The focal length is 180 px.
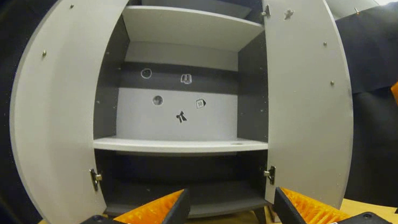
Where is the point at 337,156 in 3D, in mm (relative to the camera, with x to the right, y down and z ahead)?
(238, 91, 219)

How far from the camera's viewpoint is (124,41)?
0.576m

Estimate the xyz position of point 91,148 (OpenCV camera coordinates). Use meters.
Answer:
(-0.250, 0.089, 0.328)

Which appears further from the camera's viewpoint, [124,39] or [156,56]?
[156,56]

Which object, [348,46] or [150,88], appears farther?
[348,46]

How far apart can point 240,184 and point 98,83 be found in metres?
0.586

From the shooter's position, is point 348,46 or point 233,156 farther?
point 348,46

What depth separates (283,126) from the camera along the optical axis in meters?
0.390

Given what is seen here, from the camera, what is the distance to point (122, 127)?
0.627 metres

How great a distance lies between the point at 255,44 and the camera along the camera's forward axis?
56.9 centimetres

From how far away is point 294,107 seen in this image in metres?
0.354

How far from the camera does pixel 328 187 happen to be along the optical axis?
22.5 cm

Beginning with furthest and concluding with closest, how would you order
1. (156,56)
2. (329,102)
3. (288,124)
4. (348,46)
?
1. (348,46)
2. (156,56)
3. (288,124)
4. (329,102)

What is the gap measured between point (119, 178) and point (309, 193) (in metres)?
0.620

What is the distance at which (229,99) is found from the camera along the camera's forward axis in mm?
731

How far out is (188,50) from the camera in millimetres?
701

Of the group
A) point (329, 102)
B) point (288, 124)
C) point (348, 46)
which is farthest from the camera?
point (348, 46)

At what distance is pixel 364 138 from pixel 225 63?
3.565 ft

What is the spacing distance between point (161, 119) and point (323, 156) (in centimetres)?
56.1

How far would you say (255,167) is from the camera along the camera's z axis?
50.9 cm

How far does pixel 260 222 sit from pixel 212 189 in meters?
0.221

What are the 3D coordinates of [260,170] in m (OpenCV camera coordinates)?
(0.184, 0.205, 0.474)

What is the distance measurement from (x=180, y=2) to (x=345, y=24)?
1283 millimetres
